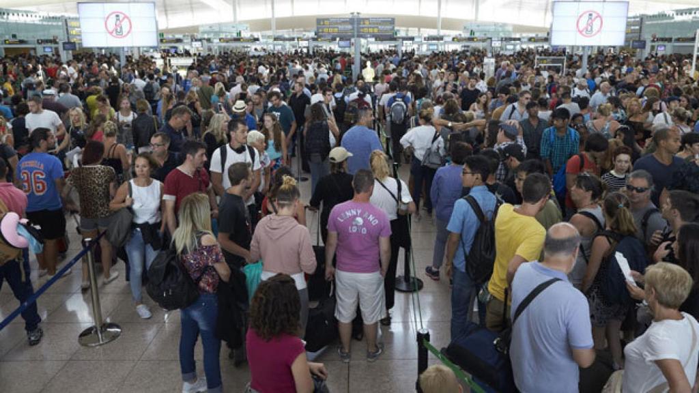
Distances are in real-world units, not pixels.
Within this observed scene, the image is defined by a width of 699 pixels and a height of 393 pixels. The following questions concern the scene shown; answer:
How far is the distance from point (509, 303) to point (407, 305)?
1.89 m

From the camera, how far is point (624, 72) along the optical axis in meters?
17.5

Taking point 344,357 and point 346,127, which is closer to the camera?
point 344,357

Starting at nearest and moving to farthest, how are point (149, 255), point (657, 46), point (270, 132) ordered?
point (149, 255), point (270, 132), point (657, 46)

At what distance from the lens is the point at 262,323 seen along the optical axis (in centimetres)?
281

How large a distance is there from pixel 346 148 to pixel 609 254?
372cm

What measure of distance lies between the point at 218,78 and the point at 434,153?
8254 millimetres

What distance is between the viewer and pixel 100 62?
76.7ft

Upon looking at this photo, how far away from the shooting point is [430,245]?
7172 mm

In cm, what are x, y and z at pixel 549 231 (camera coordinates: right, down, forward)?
(104, 18, 296)

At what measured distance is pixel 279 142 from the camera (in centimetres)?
754

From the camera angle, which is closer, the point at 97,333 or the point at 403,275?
the point at 97,333

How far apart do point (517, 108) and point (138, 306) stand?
5.70 meters

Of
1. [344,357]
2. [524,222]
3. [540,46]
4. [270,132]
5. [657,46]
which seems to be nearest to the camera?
[524,222]

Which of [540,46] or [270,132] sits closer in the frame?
[270,132]

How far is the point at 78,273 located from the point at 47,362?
1.94m

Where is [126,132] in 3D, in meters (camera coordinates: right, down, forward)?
(-3.36, -0.96, 8.56)

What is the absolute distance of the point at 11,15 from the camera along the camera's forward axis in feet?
102

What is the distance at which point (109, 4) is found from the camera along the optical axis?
16.7m

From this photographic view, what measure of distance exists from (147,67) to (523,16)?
5610 cm

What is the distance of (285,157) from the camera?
7906 mm

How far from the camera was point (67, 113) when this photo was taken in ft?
32.1

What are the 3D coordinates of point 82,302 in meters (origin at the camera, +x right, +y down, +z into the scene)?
(-2.70, 1.08, 5.77)
